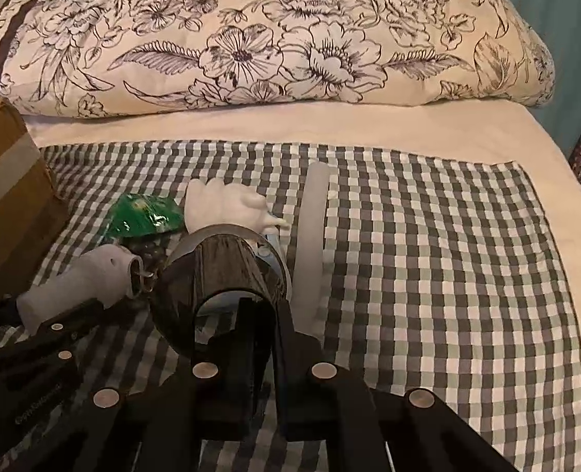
Report the depth value at pixel column 27, row 206. Measure in centimetres. Tell me briefly.
Answer: 22 centimetres or so.
Taking 20 centimetres as the threshold, is pixel column 373, row 44 beyond it from the camera? (yes/no)
Answer: yes
Which is nearer to the camera, would you say: pixel column 463, row 174 or pixel column 523, row 302? Answer in a sentence.
Answer: The nearer one is pixel column 523, row 302.
Estimate depth: pixel column 397, row 374. Measure in centimetres. Tell me briefly.
Answer: Close to 18 centimetres.
Between pixel column 523, row 302 and pixel column 29, row 235, how far is it (centimetres)? Tell me briefly.
Answer: About 43 centimetres, straight-line.
Camera distance of pixel column 29, row 235 (centimetres)? Tell me briefly.
Answer: Roughly 23 centimetres.
what is distance of pixel column 474, row 233 to the camera
Measure in centimetres. Answer in a sentence.
Answer: It's 25 centimetres away.
I need the actual distance from pixel column 27, row 206 to pixel column 373, row 44, not the on-screen one. Measure in centimetres. Tell me briefly.
Answer: About 43 centimetres apart.
